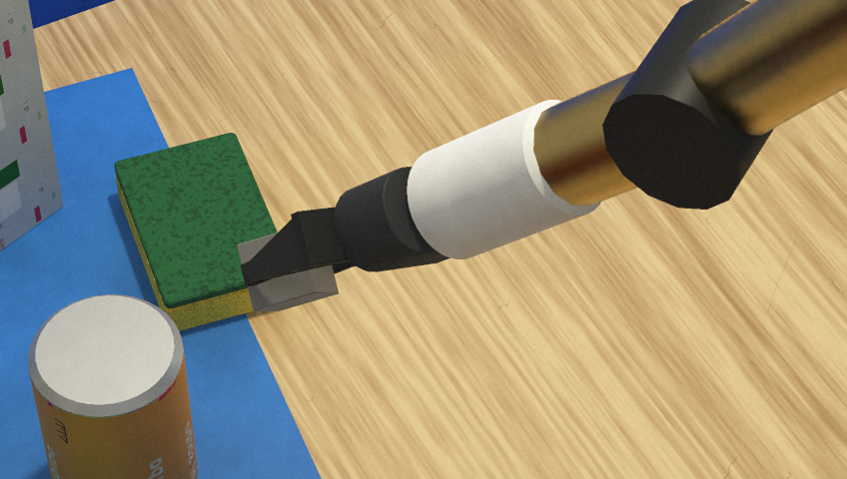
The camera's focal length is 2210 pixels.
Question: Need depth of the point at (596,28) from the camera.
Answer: Around 1.362 m.

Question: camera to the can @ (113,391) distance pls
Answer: Around 1.040 m.

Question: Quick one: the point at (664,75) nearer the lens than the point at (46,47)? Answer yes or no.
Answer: Yes.

